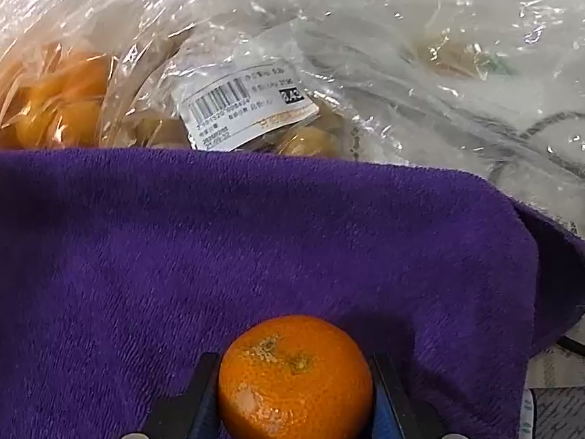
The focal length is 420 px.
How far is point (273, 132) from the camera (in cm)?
15.7
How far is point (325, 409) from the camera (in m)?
0.09
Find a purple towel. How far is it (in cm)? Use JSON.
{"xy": [16, 304], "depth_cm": 15.1}
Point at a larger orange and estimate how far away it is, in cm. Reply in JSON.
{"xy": [295, 380], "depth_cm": 9.7}
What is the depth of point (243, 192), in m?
0.14
